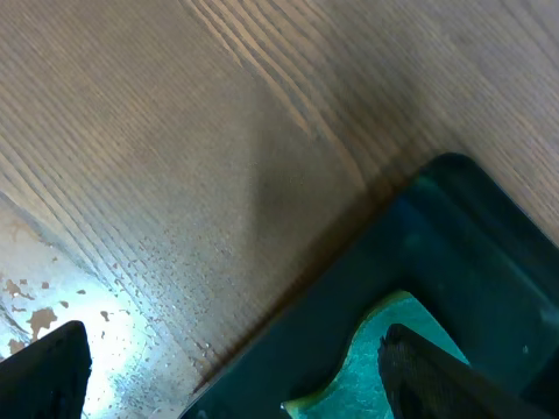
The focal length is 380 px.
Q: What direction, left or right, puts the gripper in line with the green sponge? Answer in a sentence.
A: For the green sponge, it's right.
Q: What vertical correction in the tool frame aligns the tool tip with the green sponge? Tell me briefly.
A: Target offset 146 millimeters down.
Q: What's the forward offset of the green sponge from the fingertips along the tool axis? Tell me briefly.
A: Around 95 millimeters forward.
